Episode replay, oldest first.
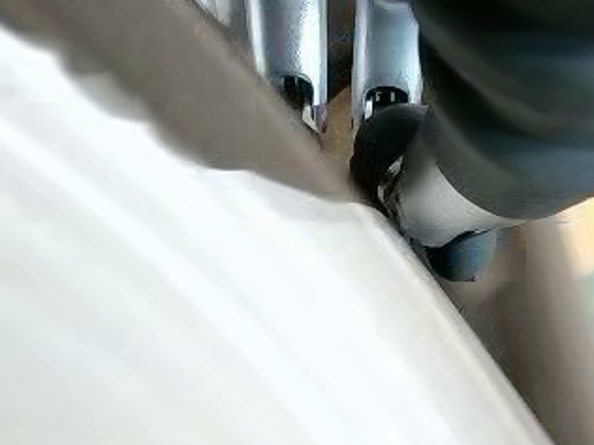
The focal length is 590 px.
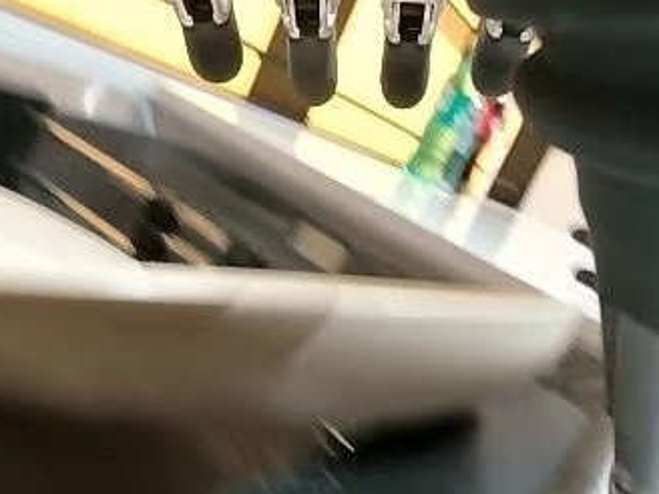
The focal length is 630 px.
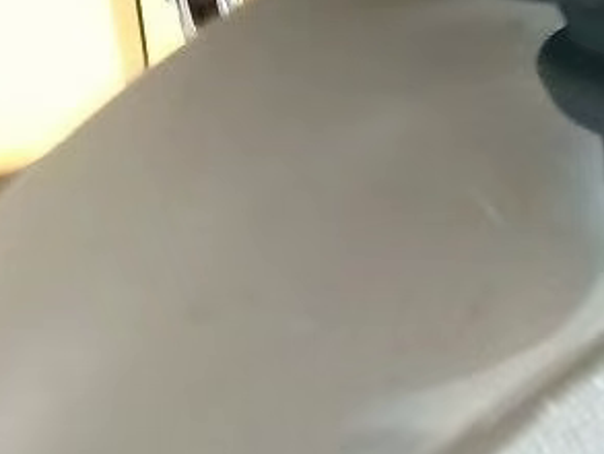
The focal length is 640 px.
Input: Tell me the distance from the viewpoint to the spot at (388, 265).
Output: 0.081 m.
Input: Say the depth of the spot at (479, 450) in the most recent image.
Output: 0.080 m.
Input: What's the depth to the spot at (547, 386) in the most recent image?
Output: 0.079 m.
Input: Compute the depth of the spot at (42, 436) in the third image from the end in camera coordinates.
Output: 0.078 m.
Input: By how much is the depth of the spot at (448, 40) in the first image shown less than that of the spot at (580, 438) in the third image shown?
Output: 0.047 m.
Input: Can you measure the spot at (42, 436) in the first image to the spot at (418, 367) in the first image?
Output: 0.065 m.
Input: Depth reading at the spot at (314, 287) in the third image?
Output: 0.082 m.
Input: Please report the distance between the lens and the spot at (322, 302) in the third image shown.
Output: 0.082 m.
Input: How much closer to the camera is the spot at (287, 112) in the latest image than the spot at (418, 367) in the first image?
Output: 0.026 m.
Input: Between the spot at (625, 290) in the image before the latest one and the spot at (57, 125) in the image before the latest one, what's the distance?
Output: 0.440 m.
